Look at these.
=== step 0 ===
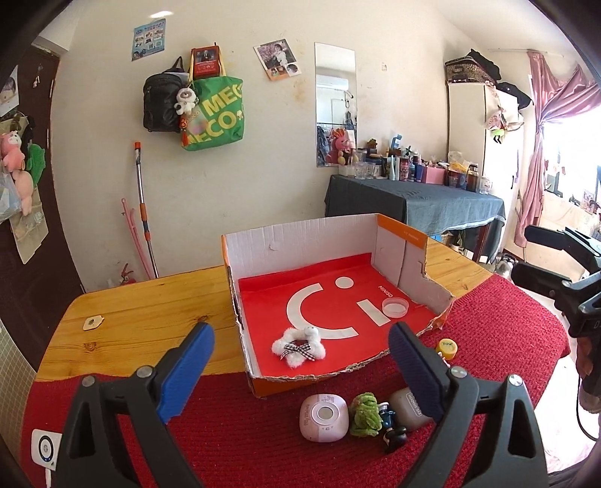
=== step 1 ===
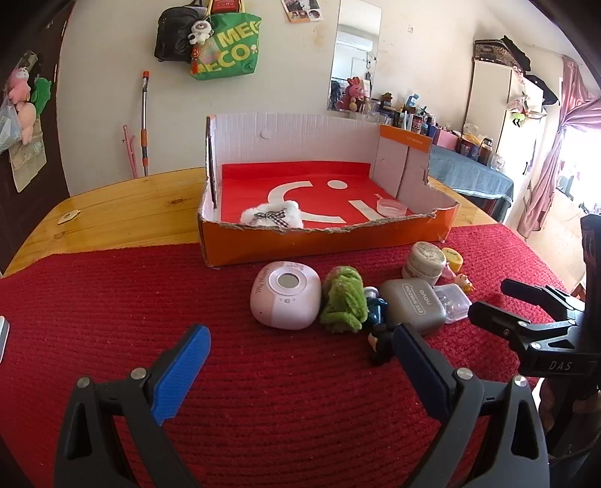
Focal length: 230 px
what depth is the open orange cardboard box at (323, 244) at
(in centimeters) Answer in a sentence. The scene depth at the open orange cardboard box at (323, 244) is 19.0 cm.
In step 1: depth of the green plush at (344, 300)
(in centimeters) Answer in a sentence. Along the camera's viewing axis, the green plush at (344, 300) is 13.3 cm out.
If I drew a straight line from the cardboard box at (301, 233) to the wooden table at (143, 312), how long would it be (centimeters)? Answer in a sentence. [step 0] distance from the cardboard box at (301, 233) to the wooden table at (143, 312) is roughly 31.8 cm
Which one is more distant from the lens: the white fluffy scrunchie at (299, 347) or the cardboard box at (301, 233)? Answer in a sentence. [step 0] For the white fluffy scrunchie at (299, 347) versus the cardboard box at (301, 233), the deeper object is the cardboard box.
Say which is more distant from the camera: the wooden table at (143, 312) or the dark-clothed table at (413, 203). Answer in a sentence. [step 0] Measured from the camera, the farther of the wooden table at (143, 312) and the dark-clothed table at (413, 203) is the dark-clothed table.
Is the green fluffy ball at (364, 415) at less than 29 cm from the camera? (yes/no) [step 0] Yes.
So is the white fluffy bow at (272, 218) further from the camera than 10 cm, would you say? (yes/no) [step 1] Yes.
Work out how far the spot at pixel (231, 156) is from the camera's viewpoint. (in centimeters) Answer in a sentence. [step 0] The camera sees the spot at pixel (231, 156) at a depth of 114.7 cm.
